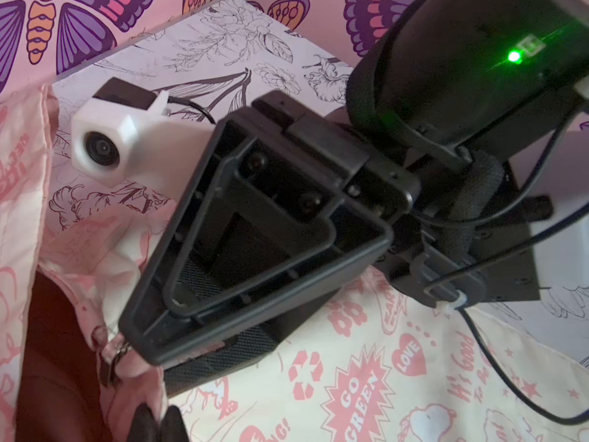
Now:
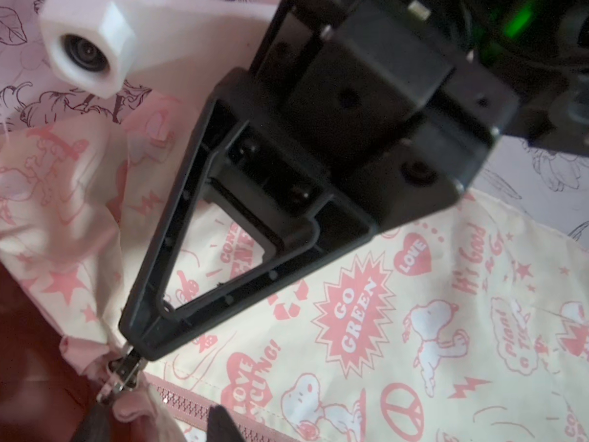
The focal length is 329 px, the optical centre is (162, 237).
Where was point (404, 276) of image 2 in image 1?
[402, 375]
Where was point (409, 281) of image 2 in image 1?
[407, 381]
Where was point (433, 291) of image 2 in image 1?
[430, 394]
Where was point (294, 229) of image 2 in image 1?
moved
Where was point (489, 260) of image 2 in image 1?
[481, 370]
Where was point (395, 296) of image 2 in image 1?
[394, 394]
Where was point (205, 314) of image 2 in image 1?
moved
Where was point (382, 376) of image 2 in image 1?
out of view
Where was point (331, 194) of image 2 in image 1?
moved
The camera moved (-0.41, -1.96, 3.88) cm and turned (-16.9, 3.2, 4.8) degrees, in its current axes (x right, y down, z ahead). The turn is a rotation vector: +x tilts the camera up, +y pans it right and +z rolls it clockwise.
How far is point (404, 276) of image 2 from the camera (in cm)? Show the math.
Same point in image 1: (402, 375)
Lens distortion: small, but non-square pixels can throw off triangulation
Depth by eye ≈ 23.6 cm
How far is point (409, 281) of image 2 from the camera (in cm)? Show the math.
Same point in image 1: (407, 381)
Lens distortion: small, but non-square pixels can throw off triangulation
Depth by eye ≈ 23.7 cm
